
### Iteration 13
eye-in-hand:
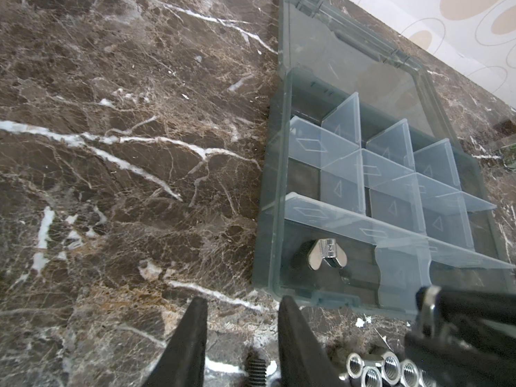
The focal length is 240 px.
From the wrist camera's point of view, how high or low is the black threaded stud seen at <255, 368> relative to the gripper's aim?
I'd say 105 millimetres down.

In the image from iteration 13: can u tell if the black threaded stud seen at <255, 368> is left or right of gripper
The black threaded stud seen at <255, 368>? right.


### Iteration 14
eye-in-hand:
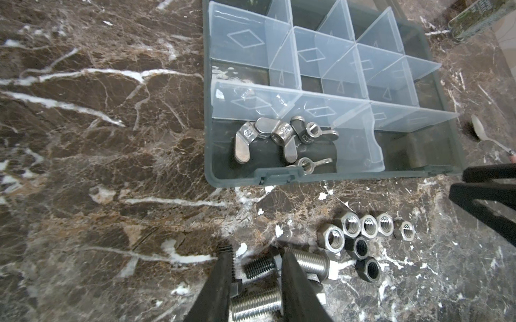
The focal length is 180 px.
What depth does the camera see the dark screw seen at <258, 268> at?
The dark screw seen at <258, 268> sits about 153 millimetres away.

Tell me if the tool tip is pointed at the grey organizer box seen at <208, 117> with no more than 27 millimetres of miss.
No.


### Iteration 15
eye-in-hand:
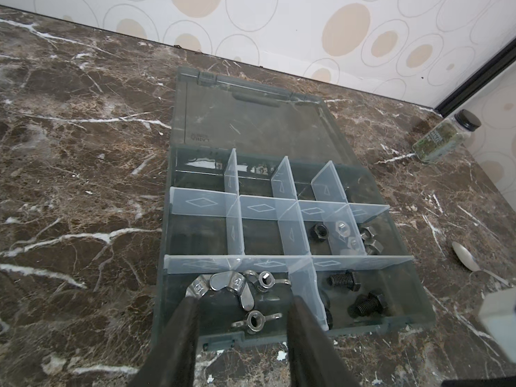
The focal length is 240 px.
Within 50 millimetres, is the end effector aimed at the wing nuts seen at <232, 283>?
No.


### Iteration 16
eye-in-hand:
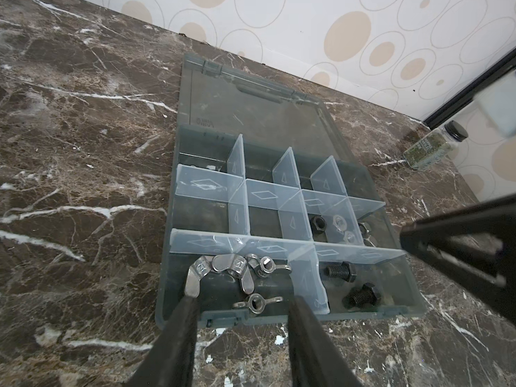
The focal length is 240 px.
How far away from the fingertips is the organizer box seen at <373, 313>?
Around 213 millimetres to the organizer box seen at <373, 313>.

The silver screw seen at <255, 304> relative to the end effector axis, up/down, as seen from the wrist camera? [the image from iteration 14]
70 millimetres down in the tool frame.

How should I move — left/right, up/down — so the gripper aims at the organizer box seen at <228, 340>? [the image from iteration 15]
About 10 millimetres left and 109 millimetres down.

